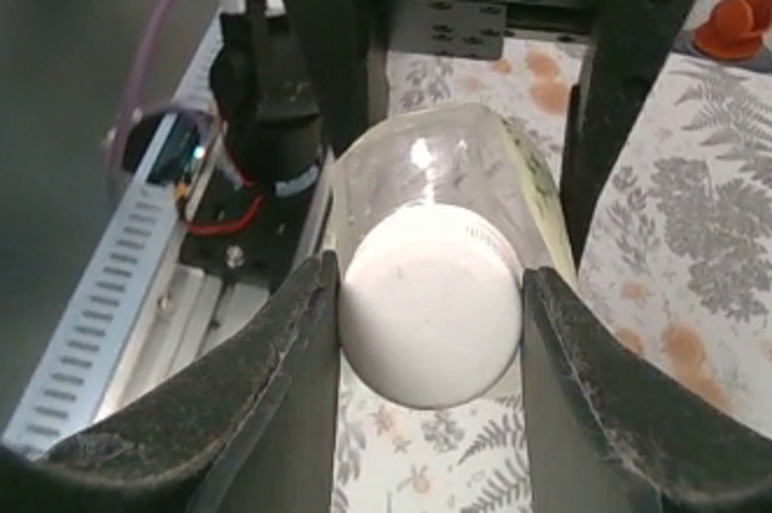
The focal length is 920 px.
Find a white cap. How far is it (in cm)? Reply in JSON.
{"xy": [427, 297], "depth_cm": 13.8}
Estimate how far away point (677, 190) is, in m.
0.713
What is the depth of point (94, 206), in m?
0.596
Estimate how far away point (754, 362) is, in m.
0.611
